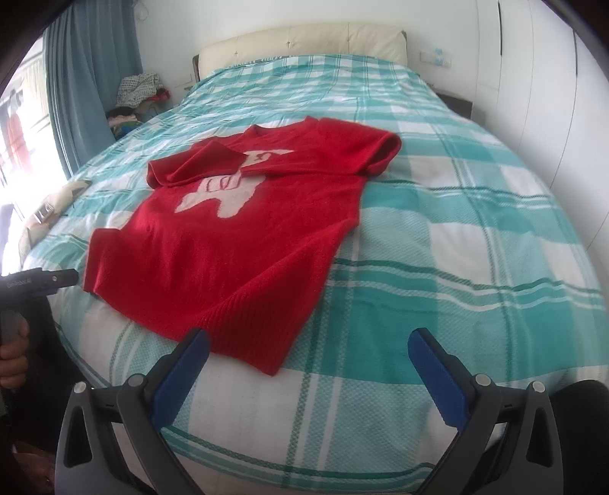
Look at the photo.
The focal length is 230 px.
[request] depth of the surface at (298, 71) relative to the surface at (327, 264), how much more
A rough figure will do. Tell me briefly.
[reply] Close to 37 in.
[request] Who's farther from the camera here, the surface at (308, 123) or the surface at (390, 451)? Tell me briefly.
[reply] Probably the surface at (308, 123).
[request] What distance separates the surface at (153, 318) from the camera? A rough figure will do. Answer in a sentence.
[reply] It's 7 in away.
[request] depth of the surface at (233, 433)
A rough figure will do. Tell me briefly.
[reply] Looks like 5 in.
[request] Estimate depth: the surface at (267, 415). A rough figure will do. Tell me briefly.
[reply] Roughly 5 in.
[request] Not the pixel distance, the real one: how far is the surface at (327, 264) from the surface at (298, 71)? A rough figure will do. Tell me briefly.
[reply] Best guess: 60 in.
